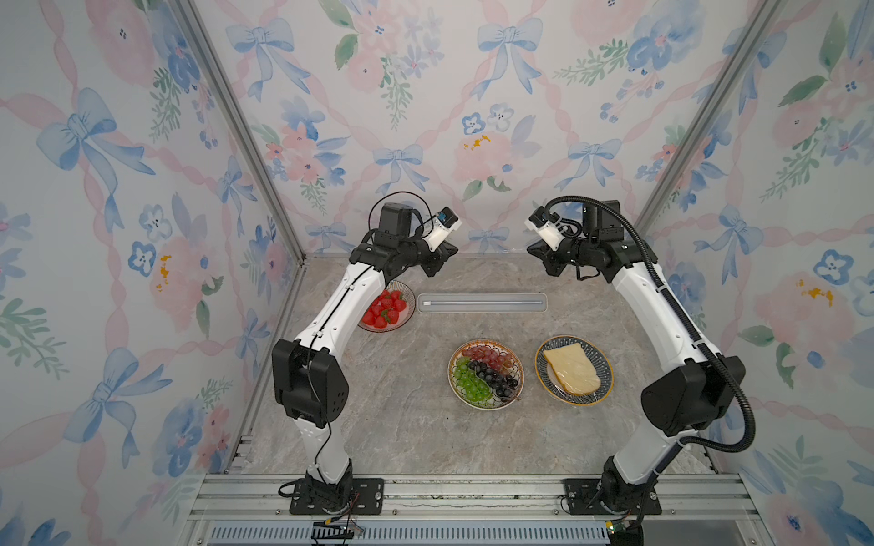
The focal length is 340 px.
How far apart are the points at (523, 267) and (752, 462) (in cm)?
75.9
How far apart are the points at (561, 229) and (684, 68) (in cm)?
52.8
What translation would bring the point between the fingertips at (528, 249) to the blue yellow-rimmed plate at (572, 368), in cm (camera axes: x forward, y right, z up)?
9.2, 14.1, -31.0
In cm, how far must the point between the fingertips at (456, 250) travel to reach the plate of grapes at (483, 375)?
33.7
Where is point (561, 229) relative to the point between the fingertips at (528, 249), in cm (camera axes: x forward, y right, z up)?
-12.7, 3.6, 2.7
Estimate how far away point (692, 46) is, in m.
0.774
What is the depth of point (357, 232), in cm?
119.2
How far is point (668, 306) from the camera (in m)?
0.512
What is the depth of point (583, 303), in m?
1.109
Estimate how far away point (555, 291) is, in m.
1.143
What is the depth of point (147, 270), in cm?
60.9
